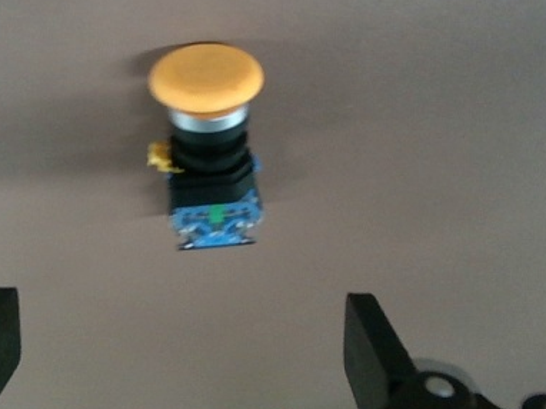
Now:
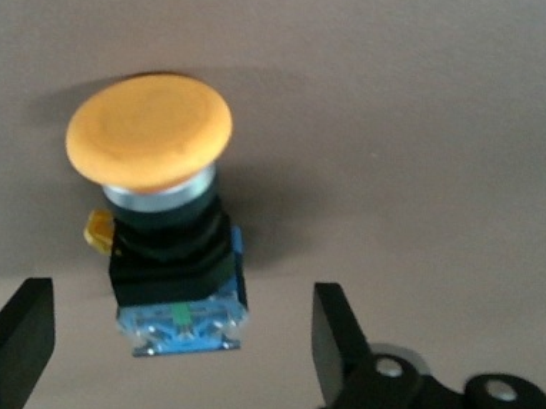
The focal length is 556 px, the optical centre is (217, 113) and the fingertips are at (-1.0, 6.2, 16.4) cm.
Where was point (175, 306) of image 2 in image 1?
[213, 208]
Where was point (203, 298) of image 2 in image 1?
[234, 201]
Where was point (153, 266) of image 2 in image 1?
[201, 176]
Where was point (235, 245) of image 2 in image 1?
[255, 166]
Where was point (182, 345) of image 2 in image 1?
[213, 240]
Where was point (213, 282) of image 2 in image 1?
[241, 189]
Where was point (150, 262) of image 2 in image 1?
[199, 173]
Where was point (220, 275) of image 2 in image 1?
[246, 185]
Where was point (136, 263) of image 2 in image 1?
[189, 174]
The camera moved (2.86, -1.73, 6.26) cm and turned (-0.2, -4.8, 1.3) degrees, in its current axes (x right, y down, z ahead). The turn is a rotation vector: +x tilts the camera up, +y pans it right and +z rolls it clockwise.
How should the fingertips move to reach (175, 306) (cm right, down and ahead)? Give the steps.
Same point in image 1: (213, 208)
Lens distortion: small
With the camera's turn undone = (213, 208) rotated by (0.2, 4.8, -1.3) degrees = (262, 206)
Disparity in y = 206 - 306 = -100 px
Pixels from centre = 206 - 113 = 93 px
Depth = (focal length * move down - pixels from centre * move ahead) / disparity = (556 * (-1.73) - 93 * 6.26) / (-100) = (-961.88 - 582.18) / (-100) = -1544.06 / (-100) = 15.4 cm
Right of the camera = (x - centre x) * depth / focal length = (175 - 217) * 15.4 / 556 = -1.2 cm
Down from the camera = (y - centre y) * depth / focal length = (306 - 113) * 15.4 / 556 = 5.3 cm
From the fingertips = (right, down, depth) - fingertips = (-1.2, 5.3, 15.4) - (-1.0, 6.2, 16.4) = (-0.2, -0.9, -1.0) cm
Would the fingertips close on that exact spot? yes
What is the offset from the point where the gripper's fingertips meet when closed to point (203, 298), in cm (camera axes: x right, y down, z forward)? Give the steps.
Same point in image 1: (234, 201)
Lens distortion: small
With the camera's turn undone = (234, 201) rotated by (0.2, 4.8, -1.3) degrees = (283, 199)
Disparity in y = 199 - 298 = -99 px
Pixels from centre = 199 - 113 = 86 px
Depth = (focal length * move down - pixels from centre * move ahead) / disparity = (556 * (-1.73) - 86 * 6.26) / (-99) = (-961.88 - 538.36) / (-99) = -1500.24 / (-99) = 15.2 cm
Right of the camera = (x - centre x) * depth / focal length = (203 - 217) * 15.2 / 556 = -0.4 cm
Down from the camera = (y - centre y) * depth / focal length = (298 - 113) * 15.2 / 556 = 5.1 cm
From the fingertips = (right, down, depth) - fingertips = (-0.4, 5.1, 15.2) - (-1.0, 6.2, 16.4) = (0.6, -1.1, -1.2) cm
Would the fingertips close on that exact spot? maybe
